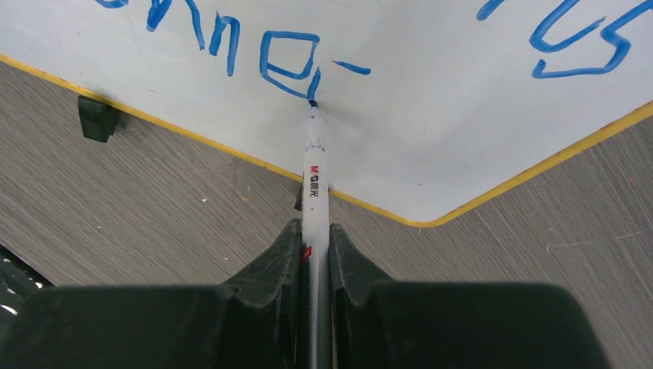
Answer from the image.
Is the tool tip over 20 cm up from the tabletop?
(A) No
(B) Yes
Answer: A
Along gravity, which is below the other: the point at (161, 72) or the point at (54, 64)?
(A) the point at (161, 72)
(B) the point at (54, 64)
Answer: B
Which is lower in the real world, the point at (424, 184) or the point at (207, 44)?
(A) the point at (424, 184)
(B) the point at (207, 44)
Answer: A
